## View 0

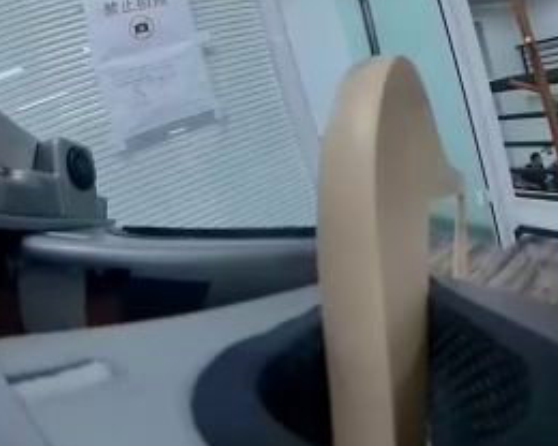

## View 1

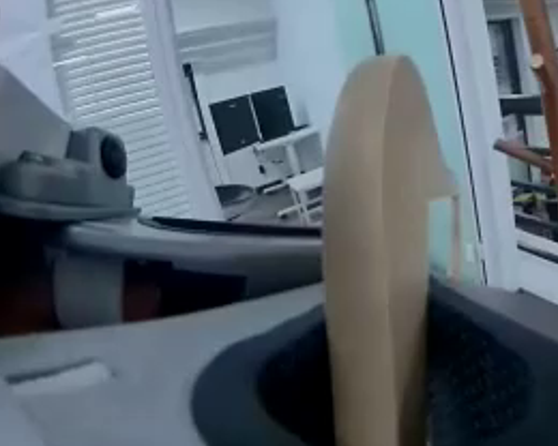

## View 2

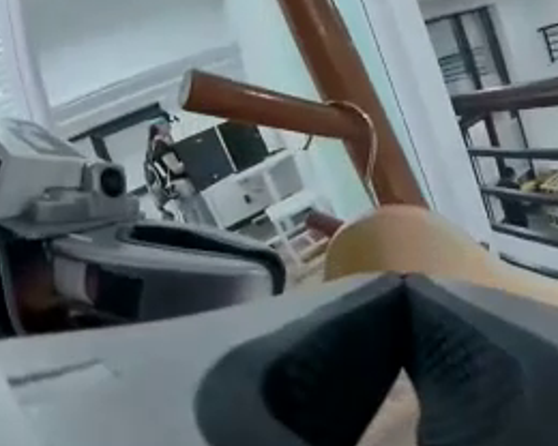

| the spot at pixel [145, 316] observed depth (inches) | 6.2 |
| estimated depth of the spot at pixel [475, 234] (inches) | 42.2 |
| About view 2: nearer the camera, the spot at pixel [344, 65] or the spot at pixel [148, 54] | spot at pixel [344, 65] |
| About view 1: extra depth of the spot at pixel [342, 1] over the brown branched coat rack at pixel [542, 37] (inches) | 51.9 |
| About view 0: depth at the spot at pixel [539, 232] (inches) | 63.2 |
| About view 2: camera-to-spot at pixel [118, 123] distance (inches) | 154.9 |
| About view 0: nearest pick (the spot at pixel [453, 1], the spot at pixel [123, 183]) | spot at pixel [123, 183] |
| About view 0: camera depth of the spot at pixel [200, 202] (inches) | 44.9 |
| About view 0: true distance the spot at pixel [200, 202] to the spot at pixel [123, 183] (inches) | 9.7 |
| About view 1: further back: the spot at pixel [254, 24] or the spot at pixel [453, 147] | spot at pixel [254, 24] |
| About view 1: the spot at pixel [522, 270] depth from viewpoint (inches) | 54.9 |
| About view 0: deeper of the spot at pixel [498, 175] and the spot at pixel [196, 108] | spot at pixel [498, 175] |
